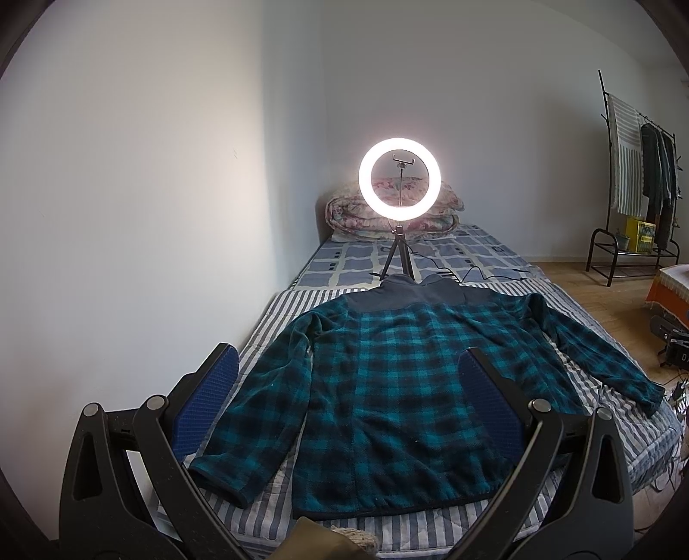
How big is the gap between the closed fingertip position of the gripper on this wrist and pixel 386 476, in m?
0.279

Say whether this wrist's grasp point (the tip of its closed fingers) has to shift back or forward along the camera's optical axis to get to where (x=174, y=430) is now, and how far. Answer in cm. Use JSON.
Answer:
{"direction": "back", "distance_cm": 7.0}

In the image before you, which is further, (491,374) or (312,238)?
(312,238)

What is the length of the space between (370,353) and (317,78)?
1.485 m

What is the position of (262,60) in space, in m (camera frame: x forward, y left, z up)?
(0.614, 0.269, 0.681)

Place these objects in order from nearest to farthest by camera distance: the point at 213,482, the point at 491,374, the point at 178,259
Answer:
1. the point at 491,374
2. the point at 213,482
3. the point at 178,259

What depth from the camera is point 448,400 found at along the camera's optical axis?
0.385 m

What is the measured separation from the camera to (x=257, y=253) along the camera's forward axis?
2.324ft

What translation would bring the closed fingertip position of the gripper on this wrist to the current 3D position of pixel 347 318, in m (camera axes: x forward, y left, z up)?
(0.522, -0.002, -0.077)

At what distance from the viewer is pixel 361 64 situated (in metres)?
1.310

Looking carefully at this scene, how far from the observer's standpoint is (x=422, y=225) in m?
1.361

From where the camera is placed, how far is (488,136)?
1.447m

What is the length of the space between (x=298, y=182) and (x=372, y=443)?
97.8cm

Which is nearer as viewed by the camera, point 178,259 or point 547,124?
point 178,259

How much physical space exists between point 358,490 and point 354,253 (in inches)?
40.19

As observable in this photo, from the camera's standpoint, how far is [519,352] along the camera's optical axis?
1.457ft

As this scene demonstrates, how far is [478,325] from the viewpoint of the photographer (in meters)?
0.565

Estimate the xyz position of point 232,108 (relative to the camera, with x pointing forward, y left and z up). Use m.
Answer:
(0.515, 0.279, 0.402)

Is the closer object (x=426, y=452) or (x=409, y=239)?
(x=426, y=452)

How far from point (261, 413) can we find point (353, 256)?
86.1cm

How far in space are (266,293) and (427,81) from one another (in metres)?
1.615

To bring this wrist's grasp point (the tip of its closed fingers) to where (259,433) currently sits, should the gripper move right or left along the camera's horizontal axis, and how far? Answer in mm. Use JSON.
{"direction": "left", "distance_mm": 136}

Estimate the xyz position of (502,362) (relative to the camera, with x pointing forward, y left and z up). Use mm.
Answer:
(439, -310, -178)

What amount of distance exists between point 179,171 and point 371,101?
1.457m

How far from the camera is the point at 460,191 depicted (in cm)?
163.5

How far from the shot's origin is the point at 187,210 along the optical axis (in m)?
0.416

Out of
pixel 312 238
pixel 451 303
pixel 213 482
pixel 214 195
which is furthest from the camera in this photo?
pixel 312 238
